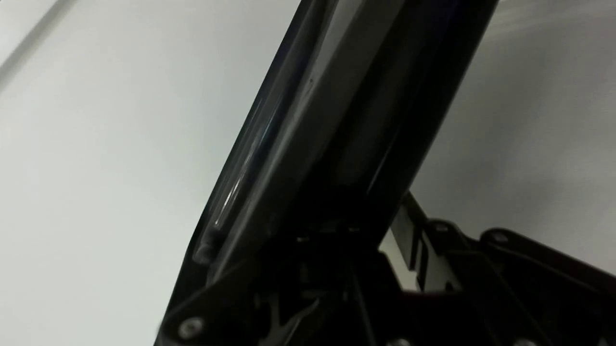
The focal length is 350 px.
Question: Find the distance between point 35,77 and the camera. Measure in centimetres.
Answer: Somewhere near 53.0 centimetres.

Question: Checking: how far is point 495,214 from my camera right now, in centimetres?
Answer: The depth is 48.8 centimetres.

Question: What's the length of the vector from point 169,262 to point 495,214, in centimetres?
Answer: They're about 53.1 centimetres apart.

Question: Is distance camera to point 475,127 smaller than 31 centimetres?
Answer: No

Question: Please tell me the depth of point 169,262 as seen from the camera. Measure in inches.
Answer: 24.5 inches or so.

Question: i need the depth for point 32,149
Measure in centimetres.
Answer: The camera is 54.7 centimetres from point 32,149.

